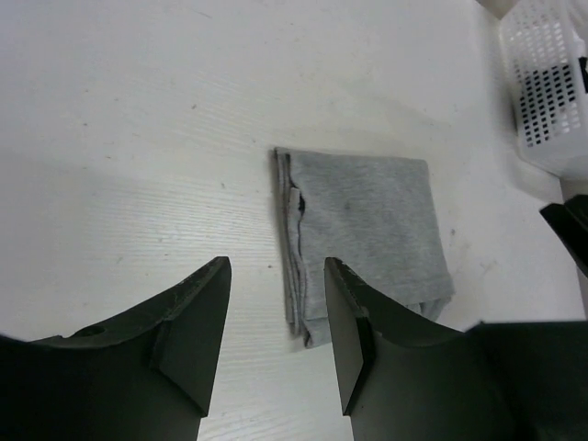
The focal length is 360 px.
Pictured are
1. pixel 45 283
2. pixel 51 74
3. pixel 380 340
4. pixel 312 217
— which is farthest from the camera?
pixel 312 217

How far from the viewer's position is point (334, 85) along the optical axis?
37.0 cm

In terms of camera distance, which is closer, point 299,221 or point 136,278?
point 136,278

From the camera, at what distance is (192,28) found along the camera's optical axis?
289 mm

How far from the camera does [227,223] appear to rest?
0.27 m

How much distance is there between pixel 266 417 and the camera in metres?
0.26

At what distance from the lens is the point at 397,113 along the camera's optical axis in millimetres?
421

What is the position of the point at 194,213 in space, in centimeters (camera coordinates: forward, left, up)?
(26.1, 6.8, 0.9)

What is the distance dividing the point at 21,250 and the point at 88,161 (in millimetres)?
66

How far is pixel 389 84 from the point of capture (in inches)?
16.65

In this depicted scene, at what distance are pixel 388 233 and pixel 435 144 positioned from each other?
165 mm

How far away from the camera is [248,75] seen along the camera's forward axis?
312mm

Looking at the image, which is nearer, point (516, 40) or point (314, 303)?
point (314, 303)

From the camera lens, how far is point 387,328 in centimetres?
7.3

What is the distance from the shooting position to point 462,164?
48.2cm

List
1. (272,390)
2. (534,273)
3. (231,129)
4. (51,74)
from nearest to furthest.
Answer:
(51,74) < (272,390) < (231,129) < (534,273)

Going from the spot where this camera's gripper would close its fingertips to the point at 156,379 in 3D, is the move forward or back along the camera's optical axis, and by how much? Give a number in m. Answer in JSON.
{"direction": "back", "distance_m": 0.078}

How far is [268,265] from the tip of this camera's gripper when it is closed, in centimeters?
14.1

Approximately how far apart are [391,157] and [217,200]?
8.53 inches

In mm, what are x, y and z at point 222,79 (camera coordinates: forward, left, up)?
(296, 53, 121)

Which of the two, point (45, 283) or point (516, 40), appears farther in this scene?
point (516, 40)

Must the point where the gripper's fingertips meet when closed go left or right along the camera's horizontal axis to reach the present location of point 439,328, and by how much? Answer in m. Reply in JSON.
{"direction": "right", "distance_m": 0.036}

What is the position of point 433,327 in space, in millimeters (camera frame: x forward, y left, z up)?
(74, -30, -21)

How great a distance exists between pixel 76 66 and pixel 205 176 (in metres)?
0.11

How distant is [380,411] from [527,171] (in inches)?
26.37

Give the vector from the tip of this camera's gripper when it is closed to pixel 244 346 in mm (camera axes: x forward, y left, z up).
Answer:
(114, 26, -73)
